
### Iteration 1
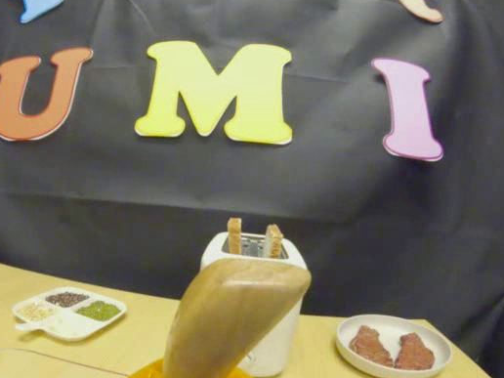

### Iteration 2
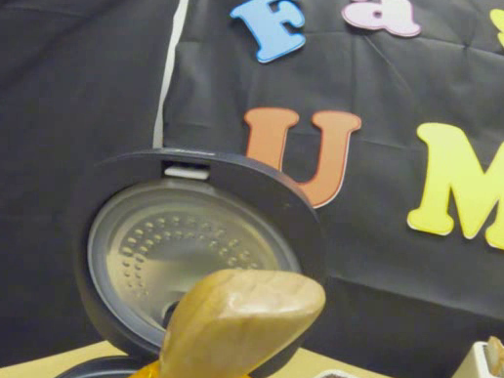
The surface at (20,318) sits 0.815 m from the camera.
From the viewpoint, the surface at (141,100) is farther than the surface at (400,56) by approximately 0.273 m.
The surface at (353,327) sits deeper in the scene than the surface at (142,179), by 0.473 m.
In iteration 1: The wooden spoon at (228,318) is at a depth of 0.076 m.
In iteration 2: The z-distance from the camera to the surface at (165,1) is 1.037 m.
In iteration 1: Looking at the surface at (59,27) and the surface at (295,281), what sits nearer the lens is the surface at (295,281).
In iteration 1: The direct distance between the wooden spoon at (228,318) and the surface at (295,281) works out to 0.021 m.
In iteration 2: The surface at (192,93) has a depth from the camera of 1.003 m.
